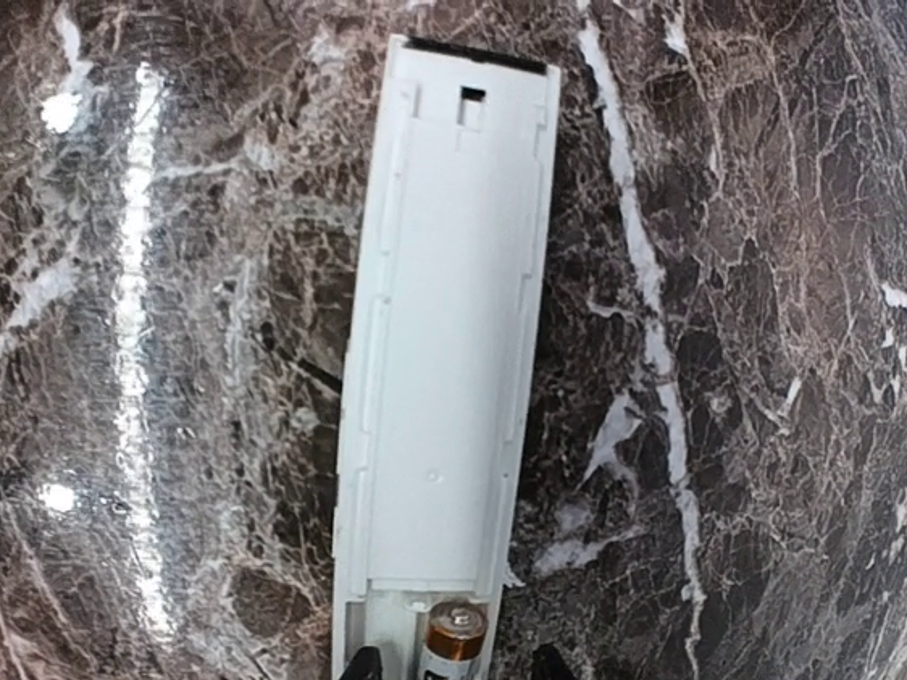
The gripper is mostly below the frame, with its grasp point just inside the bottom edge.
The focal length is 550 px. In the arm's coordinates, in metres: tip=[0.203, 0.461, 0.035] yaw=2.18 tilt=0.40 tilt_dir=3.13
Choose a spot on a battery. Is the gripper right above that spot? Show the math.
Battery: at (457, 625)
Spot straight below the gripper: (456, 670)
Gap right in the picture ≈ -0.001 m
Gap up in the picture ≈ 0.013 m
Picture right, in the arm's axes = (cos(yaw), sin(yaw)) = (cos(2.18), sin(2.18)) = (-0.572, 0.820)
Picture up, in the arm's axes = (-sin(yaw), cos(yaw)) = (-0.820, -0.572)
Move = gap right × picture right + gap up × picture up = -0.001 × (-0.572, 0.820) + 0.013 × (-0.820, -0.572) = (-0.010, -0.008) m
New position = tip + move = (0.203, 0.461) + (-0.010, -0.008) = (0.193, 0.453) m
Distance to move = √((-0.010)² + (-0.008)²) = 0.013 m
Lined up (within 0.02 m)? 0.013 < 0.02, so yes
